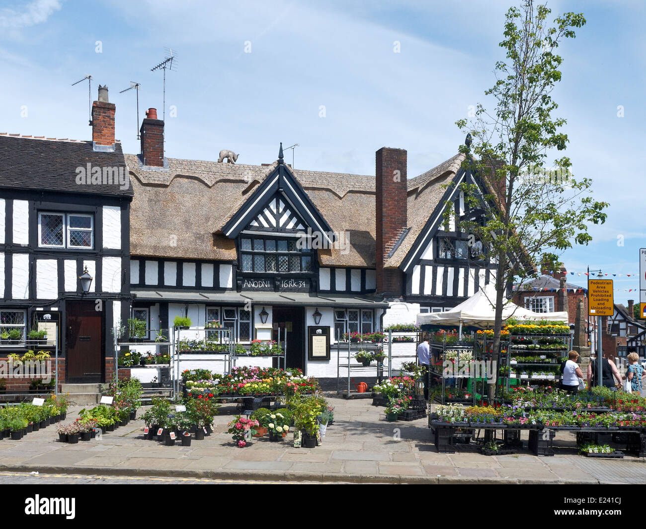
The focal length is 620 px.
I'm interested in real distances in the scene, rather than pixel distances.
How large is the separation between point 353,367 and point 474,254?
22.5 ft

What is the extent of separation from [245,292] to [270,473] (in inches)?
528

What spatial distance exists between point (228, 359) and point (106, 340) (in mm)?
3807

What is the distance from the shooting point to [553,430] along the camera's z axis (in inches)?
447

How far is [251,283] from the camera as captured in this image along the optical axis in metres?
23.1

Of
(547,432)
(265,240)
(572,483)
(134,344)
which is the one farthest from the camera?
(265,240)

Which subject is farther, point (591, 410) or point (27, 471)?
point (591, 410)

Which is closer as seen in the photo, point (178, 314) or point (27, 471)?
point (27, 471)

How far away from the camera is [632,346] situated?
6925 centimetres

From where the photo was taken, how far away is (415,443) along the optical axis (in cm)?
1227

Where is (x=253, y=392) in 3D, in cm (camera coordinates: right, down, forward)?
(-173, 318, 1546)

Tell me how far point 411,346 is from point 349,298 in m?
2.97

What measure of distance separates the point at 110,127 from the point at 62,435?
42.5 feet

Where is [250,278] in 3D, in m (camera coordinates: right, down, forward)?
(-2.70, 0.52, 23.14)

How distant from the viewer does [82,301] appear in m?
19.5

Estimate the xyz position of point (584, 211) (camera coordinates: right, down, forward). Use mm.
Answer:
(5227, -1052, 12461)

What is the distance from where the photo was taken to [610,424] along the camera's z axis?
11.3 m

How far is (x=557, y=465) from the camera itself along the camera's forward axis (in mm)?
10438

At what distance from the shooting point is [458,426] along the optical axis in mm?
11375

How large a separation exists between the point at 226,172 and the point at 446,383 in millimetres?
13680

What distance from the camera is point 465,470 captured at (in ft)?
32.6

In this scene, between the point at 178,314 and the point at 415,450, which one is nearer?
the point at 415,450

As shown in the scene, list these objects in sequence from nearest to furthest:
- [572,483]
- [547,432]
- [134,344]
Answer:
1. [572,483]
2. [547,432]
3. [134,344]
